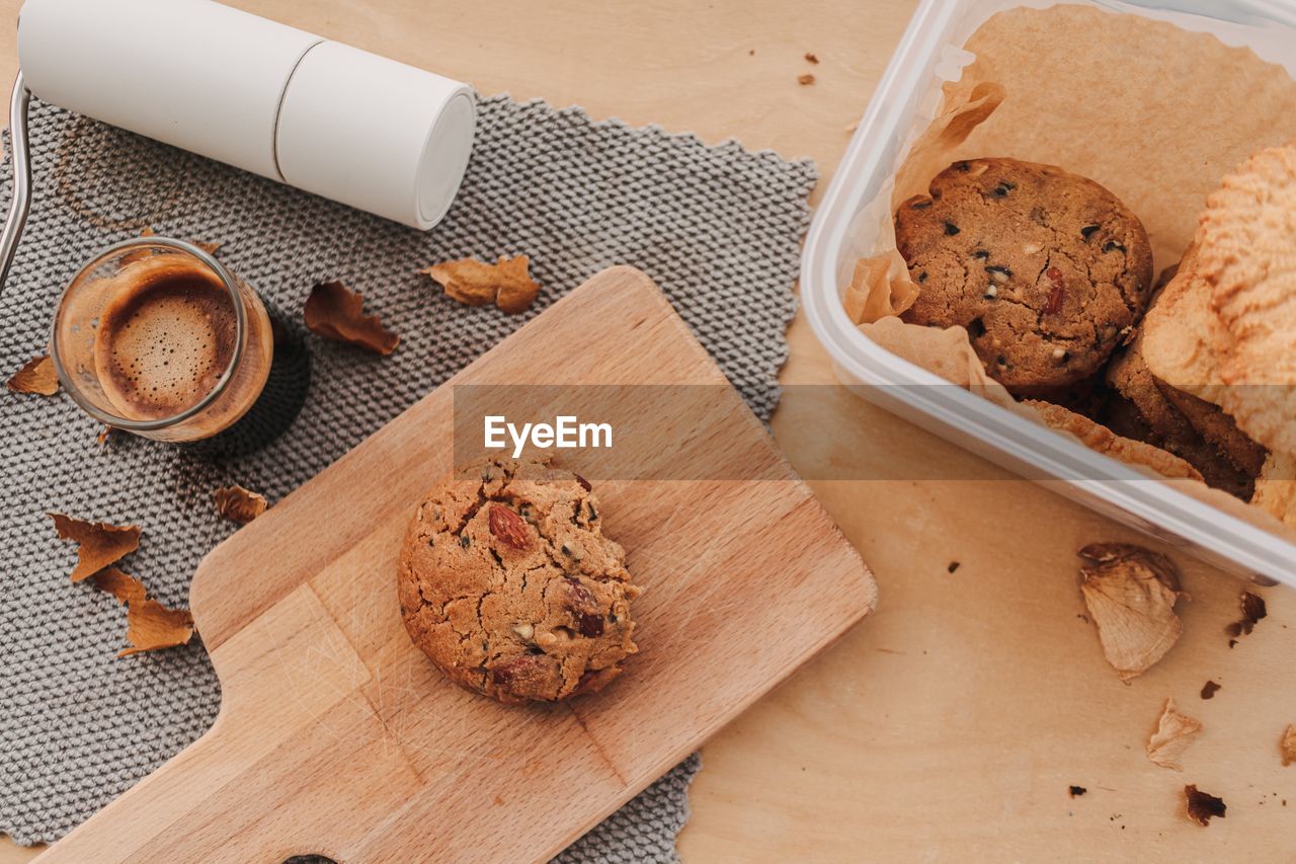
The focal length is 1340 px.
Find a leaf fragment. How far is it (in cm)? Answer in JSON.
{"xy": [1132, 604], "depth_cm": 41.5}
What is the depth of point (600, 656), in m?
0.388
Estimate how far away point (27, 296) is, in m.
0.446
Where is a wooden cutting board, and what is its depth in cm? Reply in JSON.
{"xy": [435, 740], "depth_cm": 40.8}
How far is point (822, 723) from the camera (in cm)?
42.5
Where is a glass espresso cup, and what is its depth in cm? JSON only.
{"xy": [175, 347], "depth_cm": 40.9}
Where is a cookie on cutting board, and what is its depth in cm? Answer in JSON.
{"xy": [517, 582], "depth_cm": 38.6}
